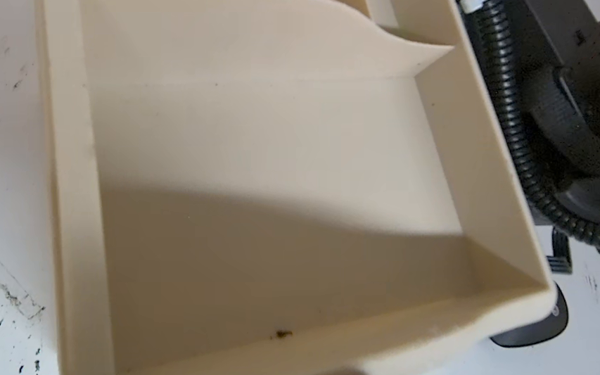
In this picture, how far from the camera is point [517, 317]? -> It's about 16.0 centimeters away.
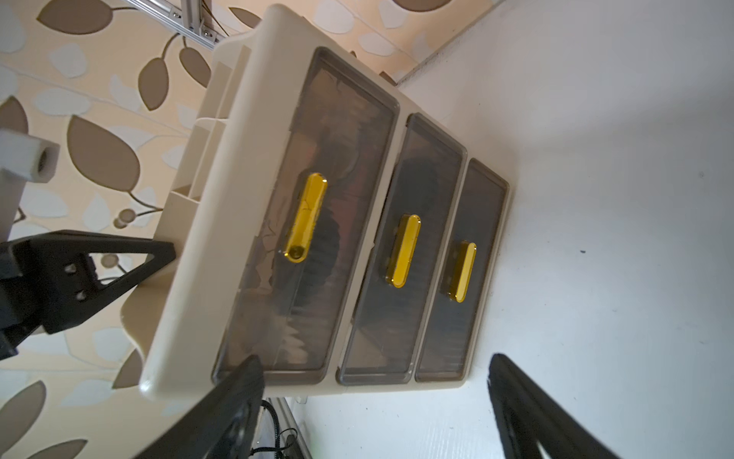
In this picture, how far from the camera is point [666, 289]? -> It's about 16.3 centimeters away.
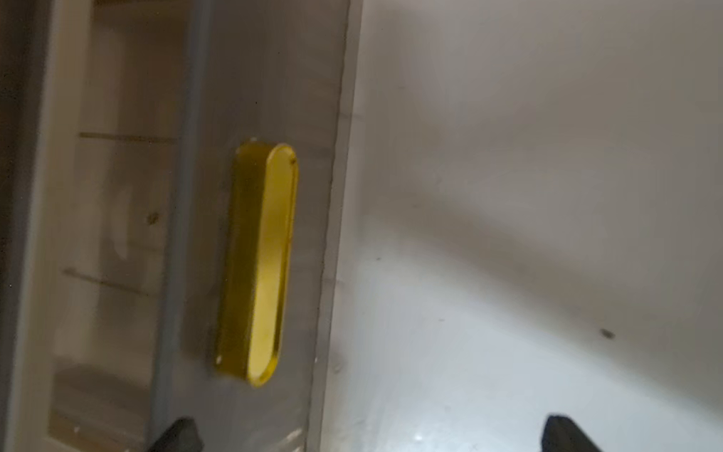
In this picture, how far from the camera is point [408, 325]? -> It's about 15.5 centimeters away.
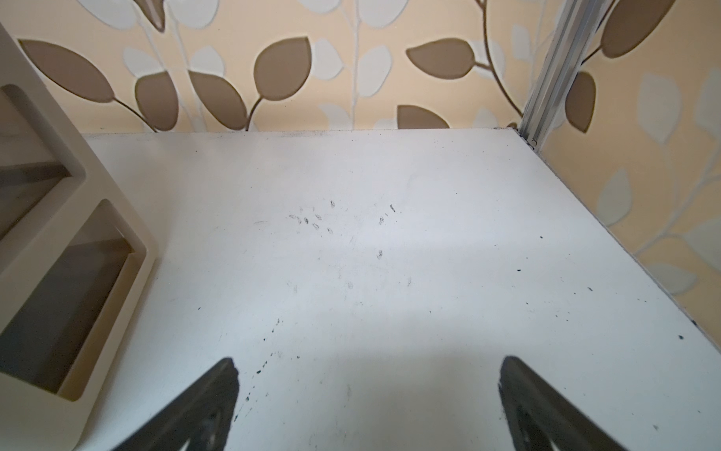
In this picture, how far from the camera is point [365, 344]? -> It's about 19.6 centimeters away.
